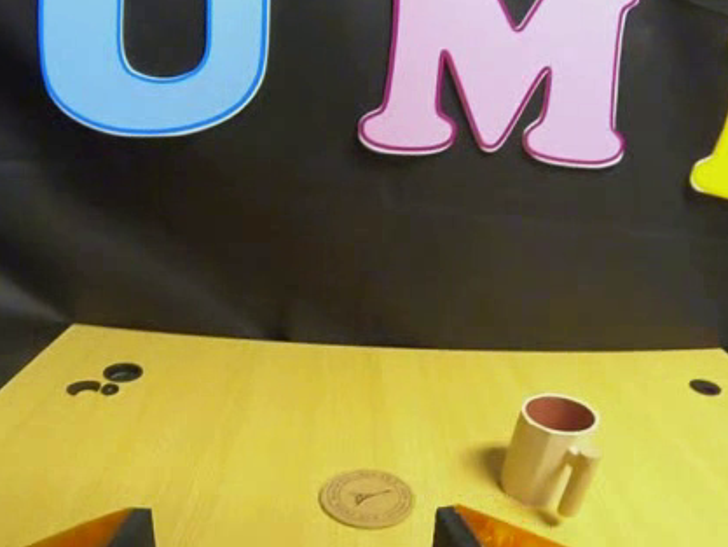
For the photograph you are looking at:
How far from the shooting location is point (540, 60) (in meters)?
0.642

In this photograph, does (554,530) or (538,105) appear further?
(538,105)

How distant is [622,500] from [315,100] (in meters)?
0.624

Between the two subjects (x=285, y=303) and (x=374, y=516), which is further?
(x=285, y=303)

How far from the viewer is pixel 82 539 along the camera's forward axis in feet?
0.386

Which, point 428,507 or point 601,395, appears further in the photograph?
point 601,395

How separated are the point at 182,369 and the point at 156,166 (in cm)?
30.2

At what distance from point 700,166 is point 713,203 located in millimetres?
73

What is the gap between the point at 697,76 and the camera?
0.647 metres

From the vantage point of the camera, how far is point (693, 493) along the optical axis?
48.3 centimetres

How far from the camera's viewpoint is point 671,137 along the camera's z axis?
68.9 centimetres

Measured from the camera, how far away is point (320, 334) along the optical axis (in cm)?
80.9

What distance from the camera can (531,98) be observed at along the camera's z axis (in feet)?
2.199

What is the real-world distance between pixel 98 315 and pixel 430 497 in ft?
1.826

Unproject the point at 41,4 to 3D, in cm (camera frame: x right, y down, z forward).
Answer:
(-38.6, -38.1, 53.1)

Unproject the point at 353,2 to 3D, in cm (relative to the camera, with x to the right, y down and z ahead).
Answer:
(-0.4, -36.5, 59.6)

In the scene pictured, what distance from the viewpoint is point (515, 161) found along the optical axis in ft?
2.309

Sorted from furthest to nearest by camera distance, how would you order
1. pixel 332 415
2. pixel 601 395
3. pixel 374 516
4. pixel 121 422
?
pixel 601 395
pixel 332 415
pixel 121 422
pixel 374 516

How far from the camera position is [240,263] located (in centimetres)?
74.7

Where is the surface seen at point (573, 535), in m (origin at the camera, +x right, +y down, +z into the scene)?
(0.208, 0.281, 0.457)

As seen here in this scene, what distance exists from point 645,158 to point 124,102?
0.694 meters

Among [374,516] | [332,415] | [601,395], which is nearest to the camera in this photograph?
[374,516]

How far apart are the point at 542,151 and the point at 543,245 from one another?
0.151m
